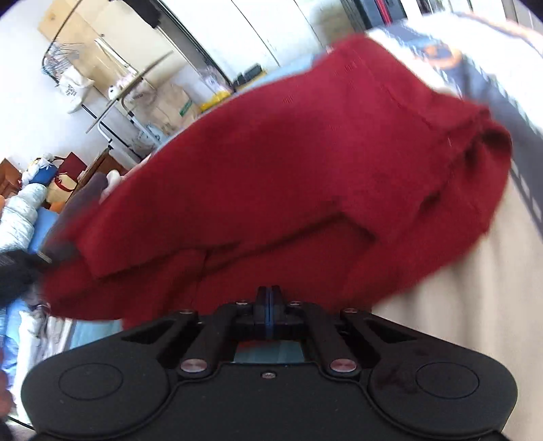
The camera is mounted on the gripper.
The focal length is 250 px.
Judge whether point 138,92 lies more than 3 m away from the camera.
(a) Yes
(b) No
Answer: (b) No
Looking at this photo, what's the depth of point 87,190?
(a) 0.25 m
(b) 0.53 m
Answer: (b) 0.53 m
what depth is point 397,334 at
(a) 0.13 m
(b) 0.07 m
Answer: (b) 0.07 m
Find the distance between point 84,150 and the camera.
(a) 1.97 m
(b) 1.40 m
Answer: (b) 1.40 m
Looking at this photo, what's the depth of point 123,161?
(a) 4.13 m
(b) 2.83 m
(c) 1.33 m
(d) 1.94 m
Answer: (c) 1.33 m
